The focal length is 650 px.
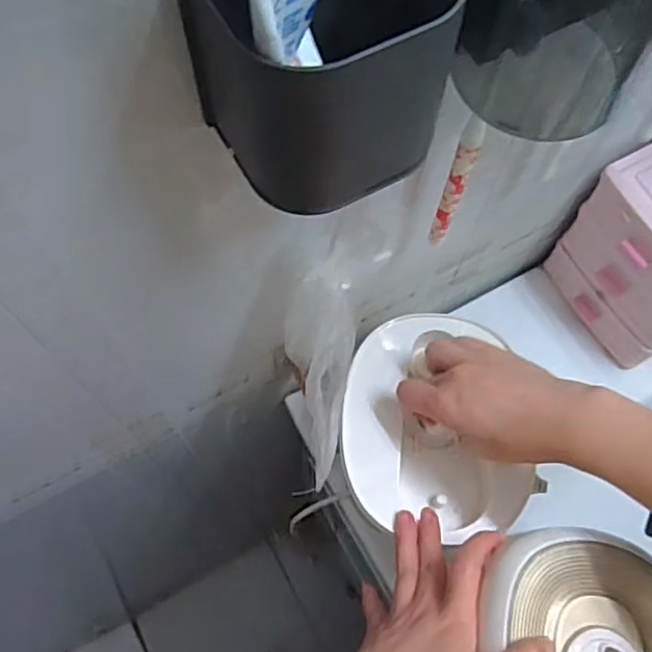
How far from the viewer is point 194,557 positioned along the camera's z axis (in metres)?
1.293

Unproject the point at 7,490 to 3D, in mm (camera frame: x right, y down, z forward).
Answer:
(-227, 117, 463)

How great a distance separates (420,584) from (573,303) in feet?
1.078

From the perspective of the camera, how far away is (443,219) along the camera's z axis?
40.5 cm

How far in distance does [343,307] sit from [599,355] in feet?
1.129

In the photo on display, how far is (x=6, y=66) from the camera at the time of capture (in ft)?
0.639

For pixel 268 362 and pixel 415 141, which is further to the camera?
pixel 268 362

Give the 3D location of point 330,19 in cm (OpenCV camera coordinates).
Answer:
(0.2, -11.4, 24.5)

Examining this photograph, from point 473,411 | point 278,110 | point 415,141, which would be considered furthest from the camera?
point 473,411

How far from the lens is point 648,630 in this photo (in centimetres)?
37.2

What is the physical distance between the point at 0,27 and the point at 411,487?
0.410 meters

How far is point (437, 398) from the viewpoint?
0.432 m

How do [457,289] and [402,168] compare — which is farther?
[457,289]

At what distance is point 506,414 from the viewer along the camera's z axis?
406 millimetres

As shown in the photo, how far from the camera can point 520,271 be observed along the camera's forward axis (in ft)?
2.110

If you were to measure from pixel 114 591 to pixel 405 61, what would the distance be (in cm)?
128.8

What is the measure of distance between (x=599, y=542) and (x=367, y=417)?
0.180 m

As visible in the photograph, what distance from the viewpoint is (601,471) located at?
1.201 ft

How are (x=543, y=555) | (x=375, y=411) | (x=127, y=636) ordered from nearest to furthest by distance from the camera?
(x=543, y=555) → (x=375, y=411) → (x=127, y=636)

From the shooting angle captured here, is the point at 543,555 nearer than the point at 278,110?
No

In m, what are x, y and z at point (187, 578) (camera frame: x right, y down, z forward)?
(-0.275, 0.504, 1.287)

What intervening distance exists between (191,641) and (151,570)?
0.526 ft

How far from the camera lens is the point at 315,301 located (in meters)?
0.374
